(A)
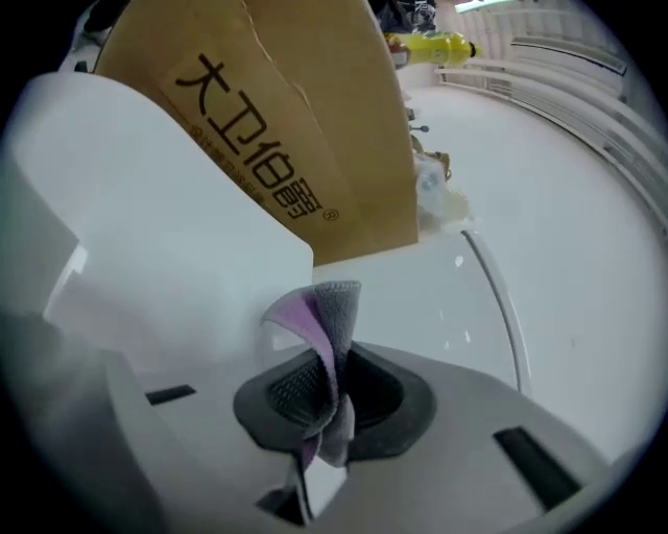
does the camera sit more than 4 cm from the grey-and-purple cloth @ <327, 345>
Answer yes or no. Yes
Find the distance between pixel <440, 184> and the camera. The depth is 25.1 cm.
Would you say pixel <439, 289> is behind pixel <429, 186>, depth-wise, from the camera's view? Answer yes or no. No
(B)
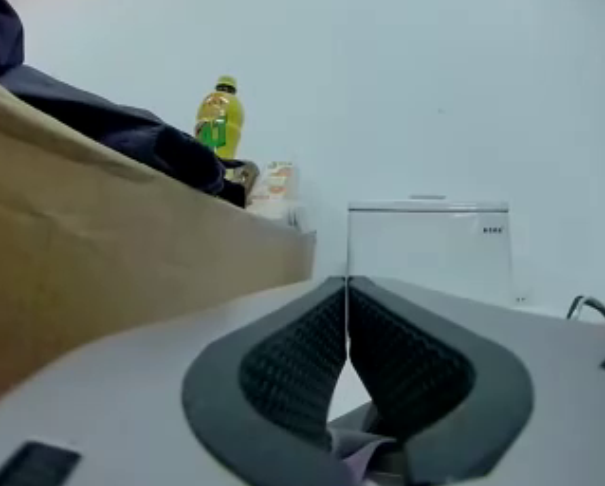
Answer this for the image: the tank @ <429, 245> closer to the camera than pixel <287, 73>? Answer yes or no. Yes
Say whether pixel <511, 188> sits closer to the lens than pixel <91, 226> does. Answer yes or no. No
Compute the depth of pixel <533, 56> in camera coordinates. That's 68.3 cm.
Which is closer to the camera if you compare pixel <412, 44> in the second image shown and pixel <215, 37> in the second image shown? Pixel <412, 44> in the second image shown is the nearer one.
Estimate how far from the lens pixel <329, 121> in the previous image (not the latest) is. Looks like 17.8 cm.
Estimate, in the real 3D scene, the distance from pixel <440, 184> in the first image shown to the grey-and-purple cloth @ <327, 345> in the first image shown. 33.1 cm or so.
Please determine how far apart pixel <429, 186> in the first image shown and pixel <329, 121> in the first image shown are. I'd say 20.5 cm.
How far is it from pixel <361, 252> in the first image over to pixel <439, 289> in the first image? 27.3 cm or so.
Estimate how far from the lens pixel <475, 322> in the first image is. Close to 15.3 cm.
